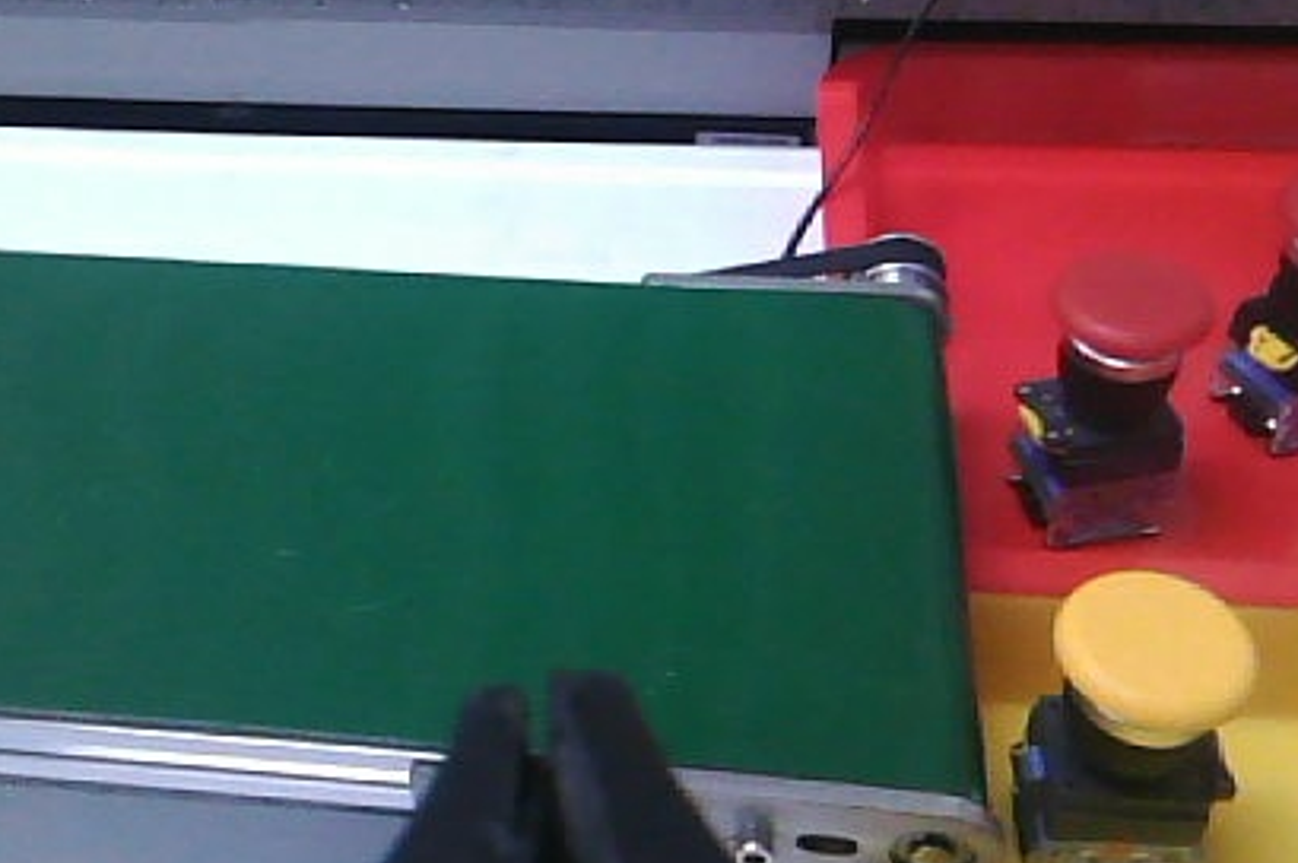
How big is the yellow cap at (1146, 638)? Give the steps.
True size: about 3.7 cm
Edges: (1104, 574), (1207, 730)
Apparent size = sqrt((1207 - 1104)^2 + (730 - 574)^2) = 187 px
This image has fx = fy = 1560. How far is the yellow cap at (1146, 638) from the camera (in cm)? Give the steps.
Depth = focal length * true size / apparent size = 1560 * 3.7 / 187 = 30.9 cm
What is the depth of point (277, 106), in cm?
61.9
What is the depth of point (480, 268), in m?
0.547
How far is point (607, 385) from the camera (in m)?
0.388
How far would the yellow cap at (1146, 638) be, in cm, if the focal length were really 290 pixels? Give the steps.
Depth = focal length * true size / apparent size = 290 * 3.7 / 187 = 5.7 cm
